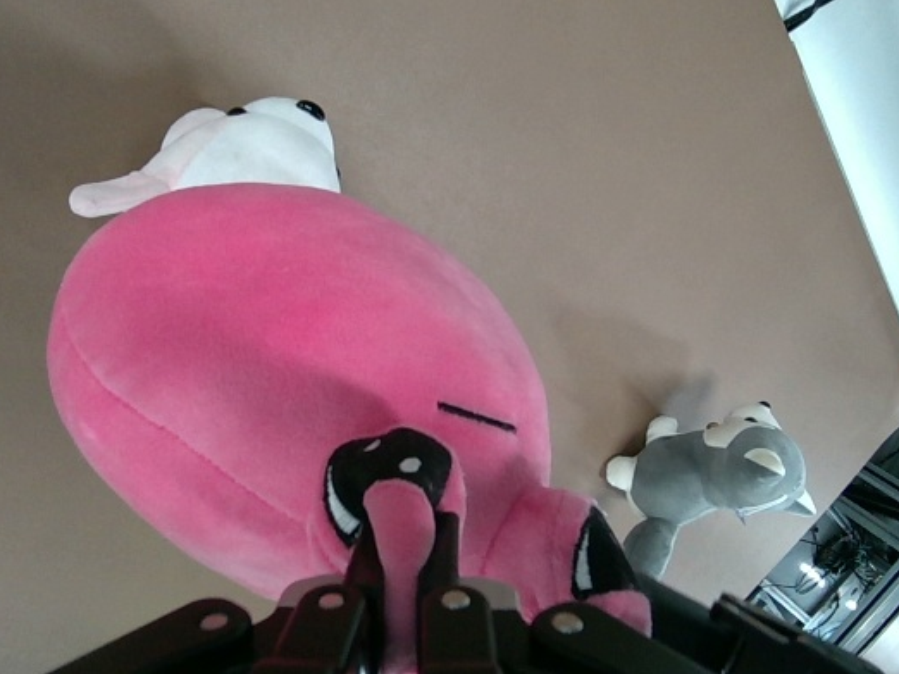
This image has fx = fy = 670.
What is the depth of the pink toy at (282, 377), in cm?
20.4
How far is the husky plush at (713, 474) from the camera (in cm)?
74.0
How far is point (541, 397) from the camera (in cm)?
22.0
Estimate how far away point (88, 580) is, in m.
0.544
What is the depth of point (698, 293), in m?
0.744
